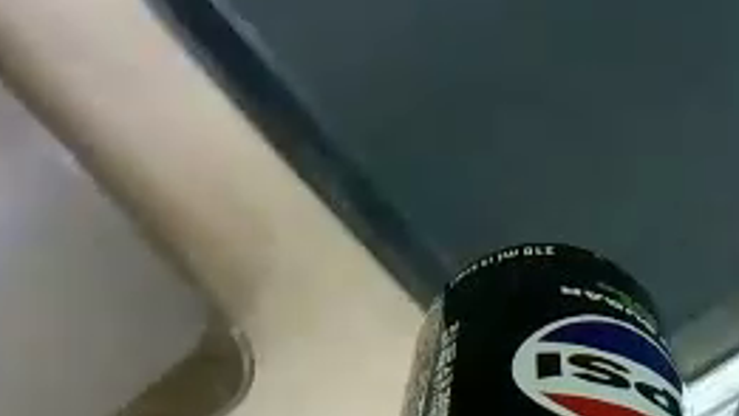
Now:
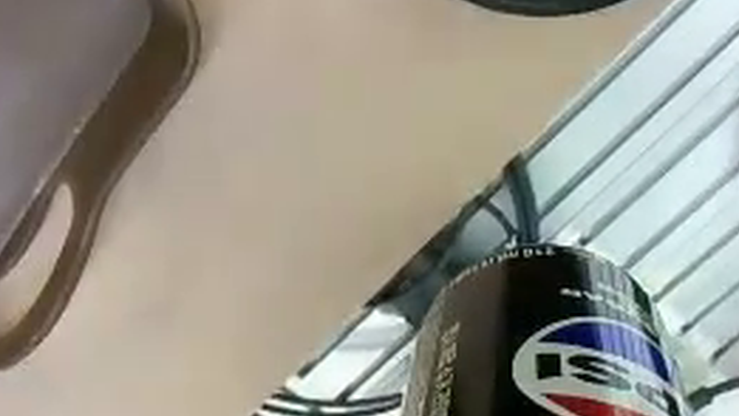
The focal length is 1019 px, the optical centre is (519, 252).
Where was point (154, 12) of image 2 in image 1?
[208, 326]
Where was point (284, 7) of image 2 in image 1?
[331, 348]
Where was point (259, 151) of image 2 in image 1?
out of view
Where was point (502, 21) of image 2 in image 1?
hidden
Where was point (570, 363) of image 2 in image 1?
on the gripper
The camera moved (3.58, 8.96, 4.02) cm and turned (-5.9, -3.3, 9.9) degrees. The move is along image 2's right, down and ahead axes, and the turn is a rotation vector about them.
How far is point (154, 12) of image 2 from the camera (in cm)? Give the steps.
In image 1: (208, 326)
Lens distortion: too large to triangulate
Depth ≈ 32.8 cm
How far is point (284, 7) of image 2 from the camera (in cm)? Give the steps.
In image 1: (331, 348)
Lens distortion: too large to triangulate
Depth ≈ 33.3 cm
